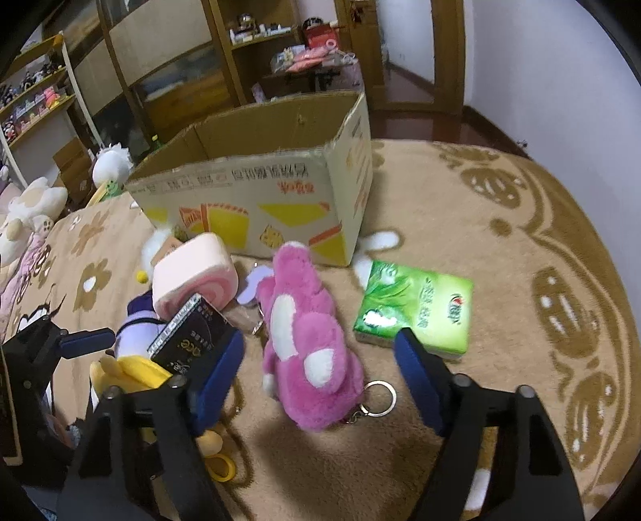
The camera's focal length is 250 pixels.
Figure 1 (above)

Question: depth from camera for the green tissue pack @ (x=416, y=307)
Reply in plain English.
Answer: The camera sees the green tissue pack @ (x=416, y=307) at a depth of 0.142m.

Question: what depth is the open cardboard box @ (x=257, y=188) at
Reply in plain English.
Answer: The distance from the camera to the open cardboard box @ (x=257, y=188) is 0.163m.

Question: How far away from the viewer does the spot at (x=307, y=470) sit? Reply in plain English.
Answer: In camera coordinates, the spot at (x=307, y=470) has a depth of 0.121m.

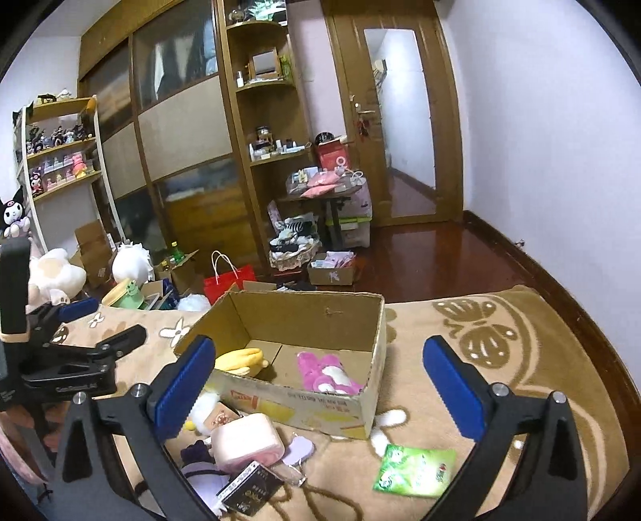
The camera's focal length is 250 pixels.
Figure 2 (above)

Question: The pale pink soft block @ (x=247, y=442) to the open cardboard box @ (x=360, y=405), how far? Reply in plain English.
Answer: The pale pink soft block @ (x=247, y=442) and the open cardboard box @ (x=360, y=405) are 0.129m apart.

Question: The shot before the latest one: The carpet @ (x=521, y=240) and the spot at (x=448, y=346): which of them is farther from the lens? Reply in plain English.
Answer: Out of the carpet @ (x=521, y=240) and the spot at (x=448, y=346), the one further from the camera is the carpet @ (x=521, y=240).

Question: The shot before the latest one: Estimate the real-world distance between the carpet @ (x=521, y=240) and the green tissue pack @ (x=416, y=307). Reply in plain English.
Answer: A string stretched from the carpet @ (x=521, y=240) to the green tissue pack @ (x=416, y=307) would measure 0.152m.

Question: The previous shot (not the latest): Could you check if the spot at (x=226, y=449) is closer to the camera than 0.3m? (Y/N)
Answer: Y

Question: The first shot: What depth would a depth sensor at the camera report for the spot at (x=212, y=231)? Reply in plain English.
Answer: Measured from the camera, the spot at (x=212, y=231) is 0.223m away.

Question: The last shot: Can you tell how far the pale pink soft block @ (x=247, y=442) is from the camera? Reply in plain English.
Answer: From where the picture was taken, the pale pink soft block @ (x=247, y=442) is about 0.202m away.

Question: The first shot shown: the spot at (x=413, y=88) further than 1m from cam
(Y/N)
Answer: Y

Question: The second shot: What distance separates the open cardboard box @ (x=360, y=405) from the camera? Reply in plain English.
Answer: Along the camera's viewing axis, the open cardboard box @ (x=360, y=405) is 0.187m out.

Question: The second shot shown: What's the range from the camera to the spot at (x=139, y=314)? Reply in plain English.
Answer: Measured from the camera, the spot at (x=139, y=314) is 0.543m away.

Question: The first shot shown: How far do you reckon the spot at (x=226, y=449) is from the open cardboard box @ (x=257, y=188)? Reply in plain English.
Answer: The direct distance between the spot at (x=226, y=449) and the open cardboard box @ (x=257, y=188) works out to 0.192m.

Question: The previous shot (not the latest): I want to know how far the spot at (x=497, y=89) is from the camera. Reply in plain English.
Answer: The distance between the lens and the spot at (x=497, y=89) is 0.962m.

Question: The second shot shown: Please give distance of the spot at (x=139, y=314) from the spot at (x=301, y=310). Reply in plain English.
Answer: The spot at (x=139, y=314) and the spot at (x=301, y=310) sit about 0.519m from each other.

